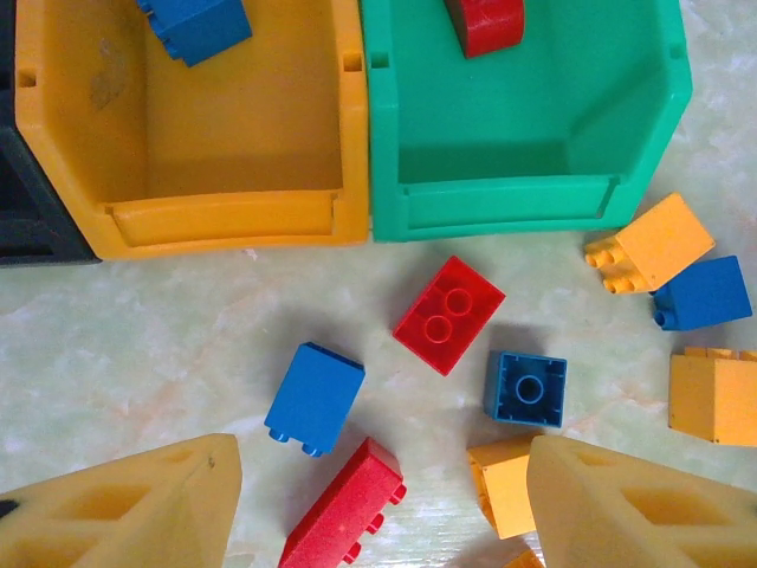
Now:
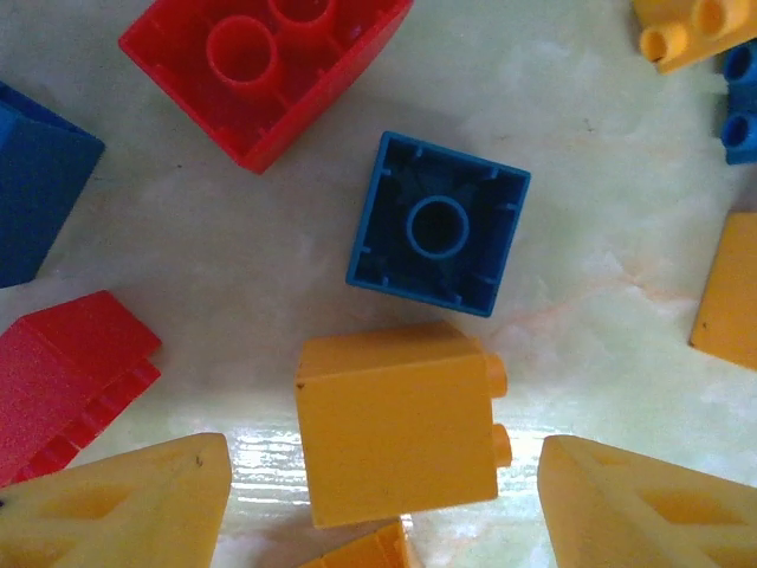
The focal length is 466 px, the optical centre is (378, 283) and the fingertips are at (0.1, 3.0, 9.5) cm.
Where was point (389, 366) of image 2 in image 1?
[522, 457]
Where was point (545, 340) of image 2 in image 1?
[589, 434]
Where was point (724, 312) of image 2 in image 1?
[682, 408]
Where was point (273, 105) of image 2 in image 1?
[450, 346]
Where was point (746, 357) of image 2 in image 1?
[701, 433]
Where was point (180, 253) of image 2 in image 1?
[401, 413]
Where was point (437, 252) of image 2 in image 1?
[531, 400]
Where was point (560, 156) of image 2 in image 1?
[578, 340]
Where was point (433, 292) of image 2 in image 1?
[533, 419]
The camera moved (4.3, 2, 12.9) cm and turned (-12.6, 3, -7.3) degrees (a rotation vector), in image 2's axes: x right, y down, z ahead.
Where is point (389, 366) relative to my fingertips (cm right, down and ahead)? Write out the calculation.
Same point in image 1: (522, 457)
Lens distortion: small
With the camera's turn undone = (522, 457) rotated by (12.6, -3, 7.3) degrees = (473, 360)
Shift in x = 473 - 389 = 84 px
Pixels from centre = 473 - 378 = 95 px
Depth = (focal length · move right - pixels from centre · move ahead) / shift = (466 · 4.3 - 95 · 12.9) / 84 = (2003.8 - 1225.5) / 84 = 778.3 / 84 = 9.3 cm
Right of the camera = (x - centre x) · depth / focal length = (389 - 378) · 9.3 / 466 = 0.2 cm
Down from the camera = (y - centre y) · depth / focal length = (366 - 283) · 9.3 / 466 = 1.7 cm
Offset = (right, down, depth) - fingertips = (0.2, 1.7, 9.3) - (0.1, 3.0, 9.5) = (0.1, -1.3, -0.2) cm
Is that point where the fingertips would close? maybe
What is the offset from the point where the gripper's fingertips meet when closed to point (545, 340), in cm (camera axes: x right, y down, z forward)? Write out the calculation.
Same point in image 1: (589, 434)
Lens distortion: small
With the camera's turn undone = (589, 434) rotated by (12.6, -3, 7.3) degrees = (538, 347)
Shift in x = 538 - 545 = -7 px, too small to triangulate
Depth by eye ≈ 12.6 cm
Right of the camera = (x - centre x) · depth / focal length = (545 - 378) · 12.6 / 466 = 4.5 cm
Down from the camera = (y - centre y) · depth / focal length = (340 - 283) · 12.6 / 466 = 1.5 cm
Offset = (right, down, depth) - fingertips = (4.5, 1.5, 12.6) - (0.1, 3.0, 9.5) = (4.4, -1.5, 3.1) cm
Is that point where the fingertips would close? no
